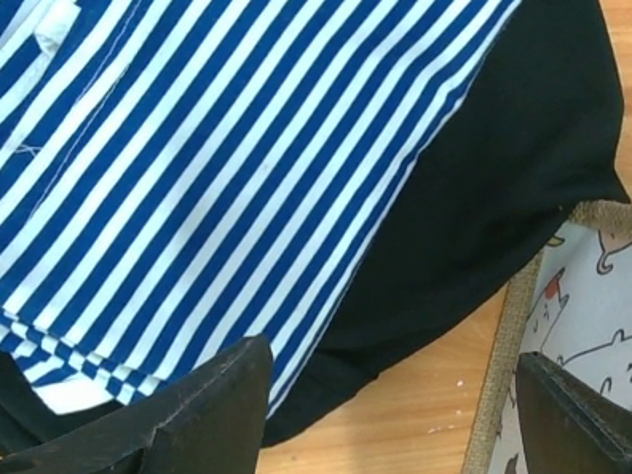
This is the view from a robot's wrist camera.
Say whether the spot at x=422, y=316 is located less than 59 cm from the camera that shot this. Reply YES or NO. YES
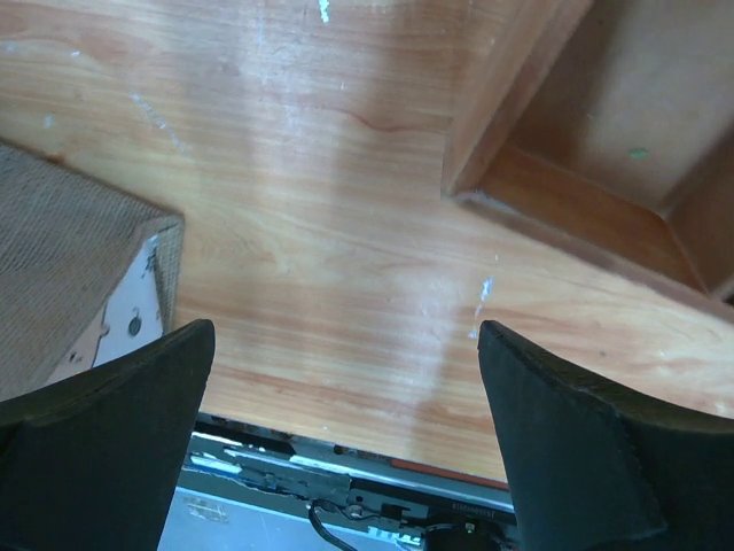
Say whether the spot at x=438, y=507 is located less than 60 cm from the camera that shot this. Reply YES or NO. YES
